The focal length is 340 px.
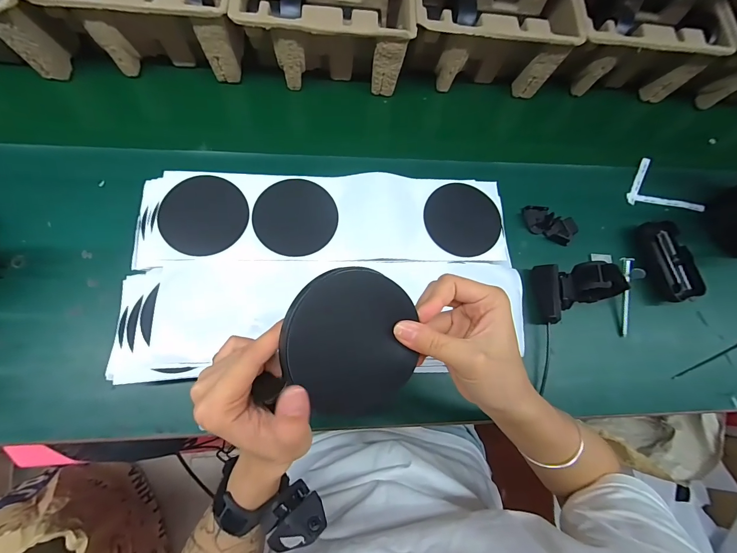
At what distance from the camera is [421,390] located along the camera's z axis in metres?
0.38

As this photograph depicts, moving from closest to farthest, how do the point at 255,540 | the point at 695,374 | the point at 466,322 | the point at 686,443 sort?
the point at 466,322 < the point at 255,540 < the point at 695,374 < the point at 686,443

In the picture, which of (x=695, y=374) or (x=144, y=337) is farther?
(x=695, y=374)

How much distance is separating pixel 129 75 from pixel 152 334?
38.9 centimetres

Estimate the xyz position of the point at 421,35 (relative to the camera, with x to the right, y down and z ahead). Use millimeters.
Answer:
(70, -321, 454)

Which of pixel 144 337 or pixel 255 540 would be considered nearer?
pixel 255 540

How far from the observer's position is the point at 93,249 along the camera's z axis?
1.335ft

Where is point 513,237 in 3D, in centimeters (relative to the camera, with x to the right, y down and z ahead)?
(19.7, -5.4, 46.5)

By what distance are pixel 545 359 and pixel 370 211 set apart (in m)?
0.28

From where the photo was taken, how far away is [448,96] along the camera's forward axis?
22.34 inches

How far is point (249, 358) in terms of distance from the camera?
0.685ft

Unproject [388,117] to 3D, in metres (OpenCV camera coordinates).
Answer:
(0.034, -0.266, 0.570)

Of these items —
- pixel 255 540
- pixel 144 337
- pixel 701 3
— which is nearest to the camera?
pixel 255 540

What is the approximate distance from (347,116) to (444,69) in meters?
0.16

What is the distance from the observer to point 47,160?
423mm

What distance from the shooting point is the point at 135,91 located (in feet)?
1.67

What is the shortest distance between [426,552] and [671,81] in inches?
29.43

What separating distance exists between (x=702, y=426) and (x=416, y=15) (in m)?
0.91

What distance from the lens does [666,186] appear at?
608mm

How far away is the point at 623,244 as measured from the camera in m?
0.47

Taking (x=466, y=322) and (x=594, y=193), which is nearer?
(x=466, y=322)

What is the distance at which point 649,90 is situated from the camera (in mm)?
572

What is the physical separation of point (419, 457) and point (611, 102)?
0.67m
